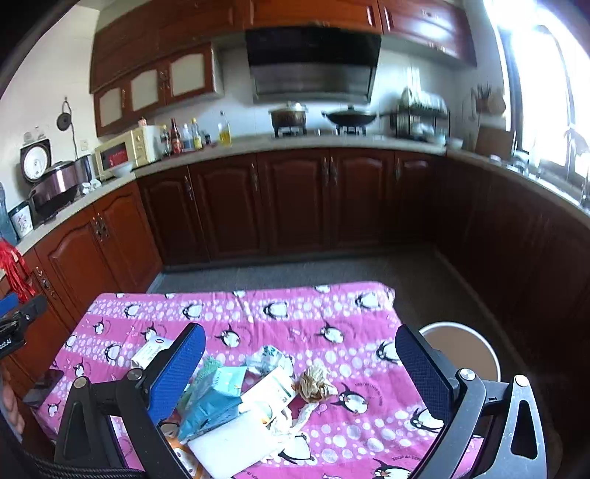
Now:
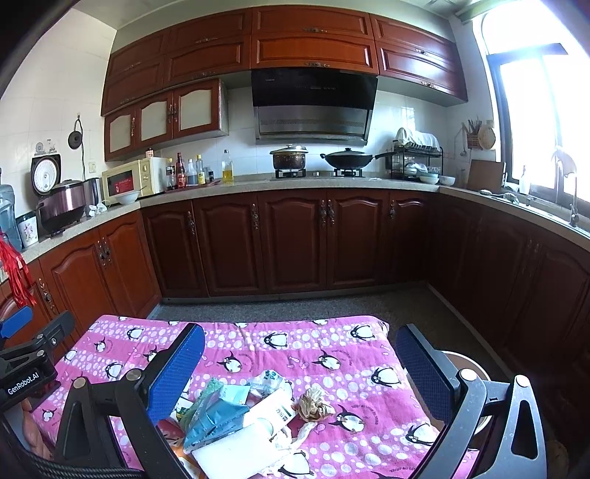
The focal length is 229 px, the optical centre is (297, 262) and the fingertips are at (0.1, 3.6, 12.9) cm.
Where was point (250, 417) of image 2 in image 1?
[247, 401]
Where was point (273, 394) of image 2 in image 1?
[272, 373]
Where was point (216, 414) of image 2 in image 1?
[208, 405]
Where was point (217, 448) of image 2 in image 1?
[212, 439]
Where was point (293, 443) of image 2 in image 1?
[293, 427]
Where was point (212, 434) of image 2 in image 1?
[206, 425]
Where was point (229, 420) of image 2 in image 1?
[222, 412]
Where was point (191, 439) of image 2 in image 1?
[185, 432]
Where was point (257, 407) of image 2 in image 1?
[255, 389]
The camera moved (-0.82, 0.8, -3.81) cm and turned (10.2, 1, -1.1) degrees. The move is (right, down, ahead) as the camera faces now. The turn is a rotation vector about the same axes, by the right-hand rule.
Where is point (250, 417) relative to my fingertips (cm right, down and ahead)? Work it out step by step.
Same point in image 1: (247, 401)
Lens distortion: too large to triangulate
Estimated depth ≈ 24.7 cm
Right of the camera ≈ -6.2 cm
Down from the camera ≈ 20.6 cm
Offset = (right, down, depth) - fingertips = (-6.2, 20.6, 24.7) - (0.1, 3.6, 12.9) = (-6.3, 17.0, 11.8) cm
Between the fingers? no
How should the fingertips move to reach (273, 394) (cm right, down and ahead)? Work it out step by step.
Same point in image 1: (272, 373)
Lens distortion: too large to triangulate
Estimated depth ≈ 29.5 cm
Right of the camera ≈ -3.5 cm
Down from the camera ≈ 19.6 cm
Offset = (right, down, depth) - fingertips = (-3.5, 19.6, 29.5) - (0.1, 3.6, 12.9) = (-3.6, 16.0, 16.6) cm
Between the fingers? no
